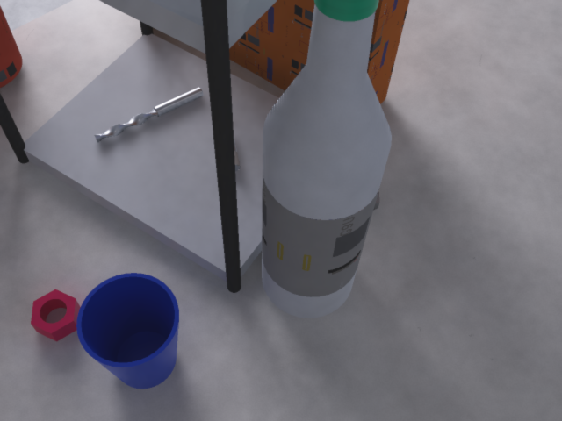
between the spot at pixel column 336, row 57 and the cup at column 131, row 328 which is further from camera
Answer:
cup at column 131, row 328
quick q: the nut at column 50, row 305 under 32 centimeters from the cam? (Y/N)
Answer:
N.
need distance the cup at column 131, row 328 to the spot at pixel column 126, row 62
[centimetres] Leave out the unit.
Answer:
27.9
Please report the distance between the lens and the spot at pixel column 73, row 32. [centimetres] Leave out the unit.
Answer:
68.8
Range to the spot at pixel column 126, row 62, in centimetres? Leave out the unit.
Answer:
64.3
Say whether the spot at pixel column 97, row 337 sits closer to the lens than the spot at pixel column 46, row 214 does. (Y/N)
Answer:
Y.
